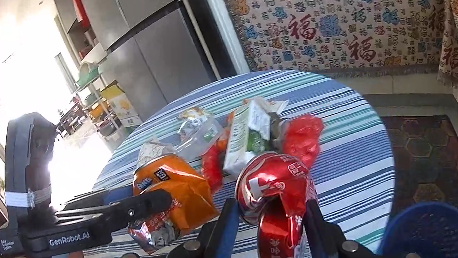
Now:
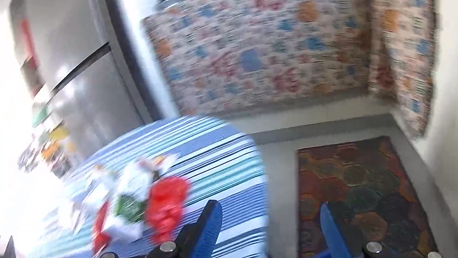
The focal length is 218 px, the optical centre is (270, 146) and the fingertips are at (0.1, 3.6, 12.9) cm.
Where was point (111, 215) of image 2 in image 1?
[233, 152]
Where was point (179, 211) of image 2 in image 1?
[316, 149]
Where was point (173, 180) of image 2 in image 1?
[311, 119]
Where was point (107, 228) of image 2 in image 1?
[231, 165]
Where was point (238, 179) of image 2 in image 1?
[360, 125]
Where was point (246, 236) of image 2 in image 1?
[384, 172]
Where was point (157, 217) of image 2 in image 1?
[298, 153]
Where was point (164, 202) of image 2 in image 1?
[302, 139]
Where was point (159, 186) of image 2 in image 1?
[296, 124]
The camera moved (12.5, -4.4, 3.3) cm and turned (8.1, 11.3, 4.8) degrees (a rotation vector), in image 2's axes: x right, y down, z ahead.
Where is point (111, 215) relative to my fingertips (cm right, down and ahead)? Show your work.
In image 1: (233, 152)
Lens distortion: too large to triangulate
Depth by eye ≈ 23.0 cm
Right of the camera ≈ -22.0 cm
Down from the camera ≈ 9.4 cm
Offset = (right, down, depth) - fingertips = (-22.0, 9.4, 23.0) - (0.1, 3.6, 12.9) = (-22.1, 5.8, 10.1) cm
Would closing now pinch that exact spot? no
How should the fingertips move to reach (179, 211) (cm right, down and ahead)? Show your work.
In image 1: (316, 149)
Lens distortion: too large to triangulate
Depth by eye ≈ 25.3 cm
Right of the camera ≈ -11.6 cm
Down from the camera ≈ 8.3 cm
Offset = (right, down, depth) - fingertips = (-11.6, 8.3, 25.3) - (0.1, 3.6, 12.9) = (-11.7, 4.7, 12.4) cm
Would closing now pinch that exact spot? no
